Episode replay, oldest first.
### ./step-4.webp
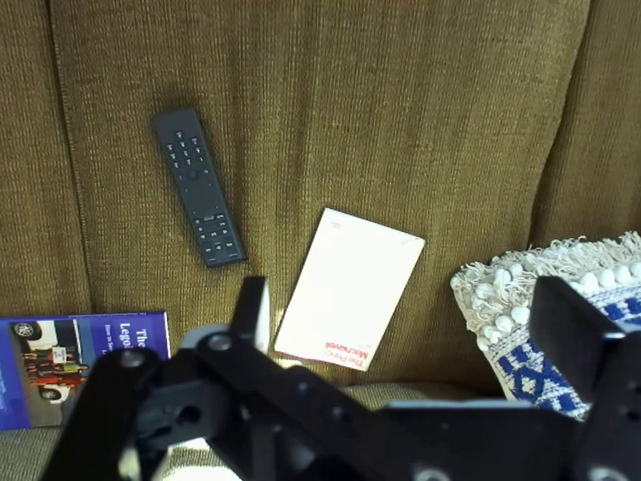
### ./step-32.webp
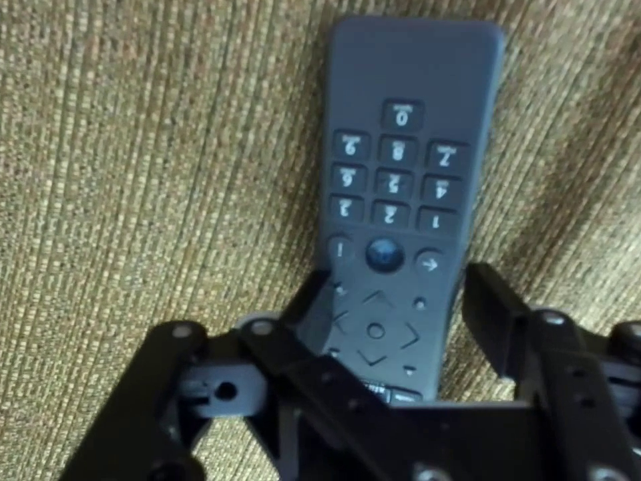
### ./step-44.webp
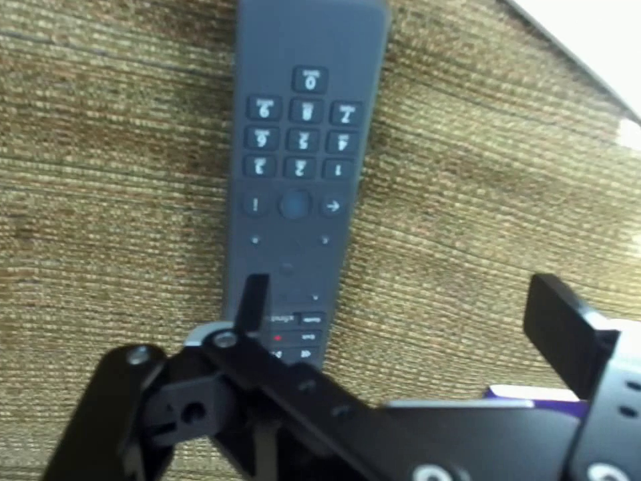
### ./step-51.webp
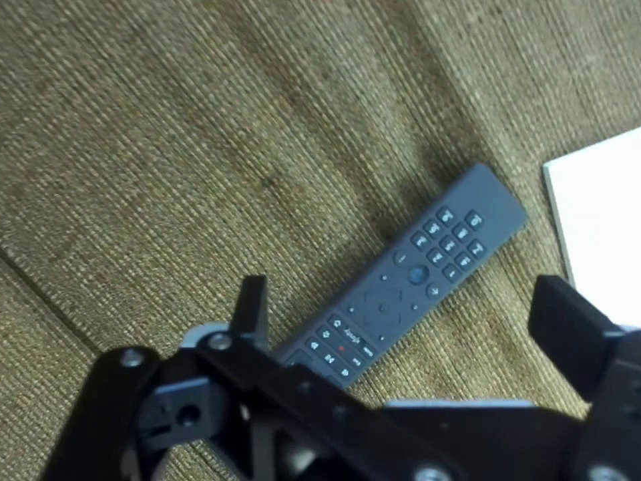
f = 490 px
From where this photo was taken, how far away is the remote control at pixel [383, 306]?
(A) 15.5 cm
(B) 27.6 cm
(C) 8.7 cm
B
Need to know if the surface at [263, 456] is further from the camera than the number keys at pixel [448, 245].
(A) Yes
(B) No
B
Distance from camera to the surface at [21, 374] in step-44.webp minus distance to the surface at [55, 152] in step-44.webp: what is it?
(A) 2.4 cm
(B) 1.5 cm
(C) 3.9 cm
C
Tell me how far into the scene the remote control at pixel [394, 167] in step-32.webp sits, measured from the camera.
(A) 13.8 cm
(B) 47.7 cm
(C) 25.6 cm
A
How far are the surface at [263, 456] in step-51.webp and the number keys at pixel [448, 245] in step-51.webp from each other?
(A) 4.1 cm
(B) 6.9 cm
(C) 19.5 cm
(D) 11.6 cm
C
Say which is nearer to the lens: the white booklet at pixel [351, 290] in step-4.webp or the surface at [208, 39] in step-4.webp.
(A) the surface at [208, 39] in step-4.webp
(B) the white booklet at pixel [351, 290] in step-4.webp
A
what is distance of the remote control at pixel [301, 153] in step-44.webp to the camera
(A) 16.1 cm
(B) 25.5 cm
A
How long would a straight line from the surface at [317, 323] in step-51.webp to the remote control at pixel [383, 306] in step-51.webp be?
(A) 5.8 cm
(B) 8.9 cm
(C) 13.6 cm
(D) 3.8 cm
D
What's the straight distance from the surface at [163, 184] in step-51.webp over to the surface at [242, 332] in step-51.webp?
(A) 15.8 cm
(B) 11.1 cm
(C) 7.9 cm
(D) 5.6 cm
A
